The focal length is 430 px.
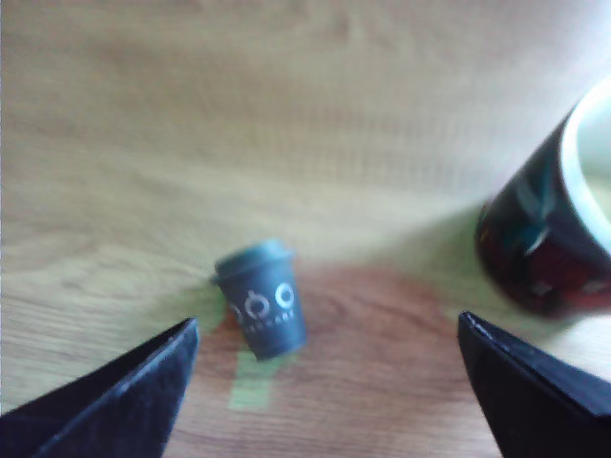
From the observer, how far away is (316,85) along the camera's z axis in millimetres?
227

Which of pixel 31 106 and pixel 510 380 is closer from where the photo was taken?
pixel 510 380

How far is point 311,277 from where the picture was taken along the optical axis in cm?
19.3

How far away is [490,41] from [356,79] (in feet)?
0.271

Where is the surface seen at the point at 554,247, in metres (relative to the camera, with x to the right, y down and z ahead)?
(0.085, 0.006, 0.148)

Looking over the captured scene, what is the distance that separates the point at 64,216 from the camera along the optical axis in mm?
194

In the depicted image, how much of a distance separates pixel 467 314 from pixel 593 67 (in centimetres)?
20.1

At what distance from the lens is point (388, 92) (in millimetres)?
229

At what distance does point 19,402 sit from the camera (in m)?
0.169

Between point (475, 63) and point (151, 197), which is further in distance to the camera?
point (475, 63)

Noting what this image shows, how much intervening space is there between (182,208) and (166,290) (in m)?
0.038

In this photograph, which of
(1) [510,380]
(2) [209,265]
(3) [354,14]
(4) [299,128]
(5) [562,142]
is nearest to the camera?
(1) [510,380]

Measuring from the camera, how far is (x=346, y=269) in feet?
0.639

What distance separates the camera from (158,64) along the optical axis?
0.738ft

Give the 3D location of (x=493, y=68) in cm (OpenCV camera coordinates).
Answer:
(10.3, -8.8, 23.9)

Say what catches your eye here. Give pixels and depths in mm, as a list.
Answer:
- small dark grey-blue coffee capsule (260, 300): 157 mm
- dark maroon coffee cup (543, 238): 151 mm
- wooden table (286, 115): 220 mm

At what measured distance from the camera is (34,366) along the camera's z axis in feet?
0.568

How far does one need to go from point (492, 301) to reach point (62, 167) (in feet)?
0.673
